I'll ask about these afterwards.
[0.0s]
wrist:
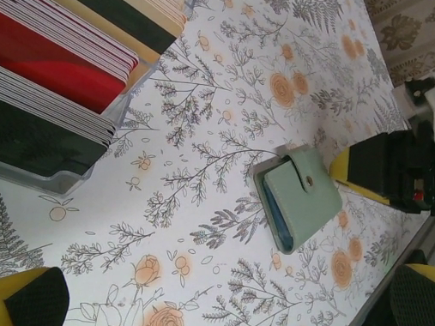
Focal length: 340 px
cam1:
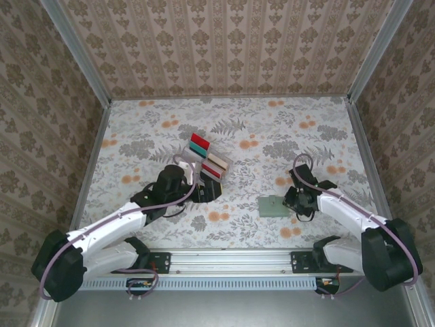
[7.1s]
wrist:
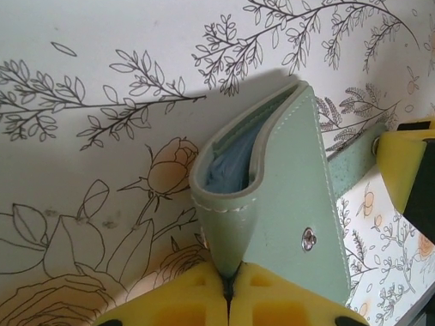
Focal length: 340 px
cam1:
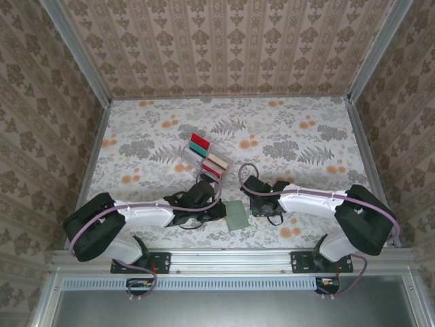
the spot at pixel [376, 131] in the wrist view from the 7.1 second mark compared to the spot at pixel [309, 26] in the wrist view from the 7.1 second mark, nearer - The spot at pixel [309, 26] in the wrist view from the 7.1 second mark.
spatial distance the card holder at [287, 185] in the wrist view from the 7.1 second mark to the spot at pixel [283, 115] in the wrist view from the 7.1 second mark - 2.2 centimeters.
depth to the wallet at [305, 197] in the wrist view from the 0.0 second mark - 31.1 centimeters.
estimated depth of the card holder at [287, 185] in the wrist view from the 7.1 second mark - 10.7 centimeters.
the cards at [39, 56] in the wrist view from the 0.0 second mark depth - 13.3 centimeters.
